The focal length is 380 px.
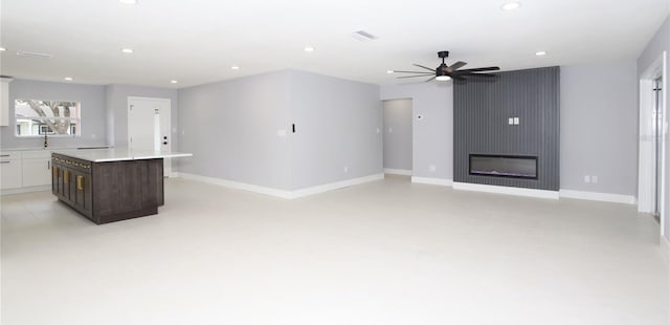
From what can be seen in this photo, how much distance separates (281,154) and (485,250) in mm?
4063

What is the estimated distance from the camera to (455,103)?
7.68m

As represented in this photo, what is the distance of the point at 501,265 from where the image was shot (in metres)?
3.32

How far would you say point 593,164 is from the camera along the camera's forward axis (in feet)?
21.1

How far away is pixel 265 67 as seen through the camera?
6496mm

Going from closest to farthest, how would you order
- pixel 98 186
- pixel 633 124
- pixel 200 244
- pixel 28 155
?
pixel 200 244 → pixel 98 186 → pixel 633 124 → pixel 28 155

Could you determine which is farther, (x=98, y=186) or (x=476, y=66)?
(x=476, y=66)

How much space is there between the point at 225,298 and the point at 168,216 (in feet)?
9.94

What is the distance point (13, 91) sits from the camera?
7574 mm

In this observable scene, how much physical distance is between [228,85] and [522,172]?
6.10 m

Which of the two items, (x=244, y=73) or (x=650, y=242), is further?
(x=244, y=73)

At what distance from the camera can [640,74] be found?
5.44 m

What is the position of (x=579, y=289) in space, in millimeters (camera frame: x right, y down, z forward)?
(1825, 950, 2801)

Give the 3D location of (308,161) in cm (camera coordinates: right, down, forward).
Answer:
(-50, -1, 707)

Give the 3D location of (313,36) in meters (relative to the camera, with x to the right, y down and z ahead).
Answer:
(-0.26, -1.50, 4.46)

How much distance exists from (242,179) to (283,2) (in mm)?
4875

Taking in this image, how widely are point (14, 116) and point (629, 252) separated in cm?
1040

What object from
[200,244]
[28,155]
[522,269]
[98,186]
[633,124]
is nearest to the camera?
[522,269]

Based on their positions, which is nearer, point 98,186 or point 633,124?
point 98,186

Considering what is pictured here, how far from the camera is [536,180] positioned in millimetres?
6773

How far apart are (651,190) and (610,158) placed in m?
1.07

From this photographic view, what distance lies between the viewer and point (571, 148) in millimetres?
6629

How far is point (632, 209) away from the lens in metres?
5.64
